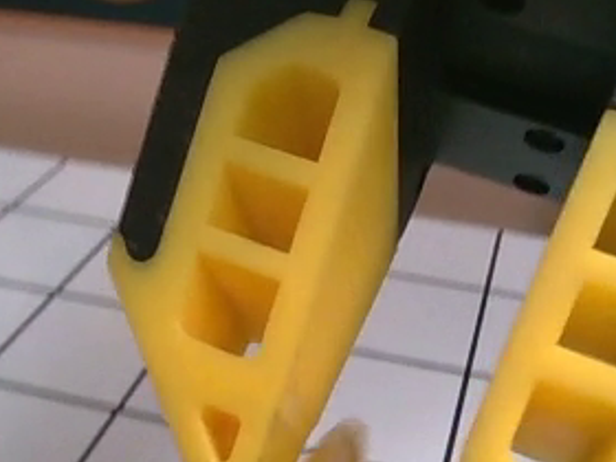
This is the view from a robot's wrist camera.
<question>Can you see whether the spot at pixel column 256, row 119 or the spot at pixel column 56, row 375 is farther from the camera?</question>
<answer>The spot at pixel column 56, row 375</answer>
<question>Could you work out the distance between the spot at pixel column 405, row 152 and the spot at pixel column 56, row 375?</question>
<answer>47.3 centimeters</answer>
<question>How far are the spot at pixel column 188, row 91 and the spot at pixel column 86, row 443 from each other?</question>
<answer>43.6 centimeters</answer>
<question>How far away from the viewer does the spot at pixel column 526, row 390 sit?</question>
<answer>9.2 centimeters</answer>
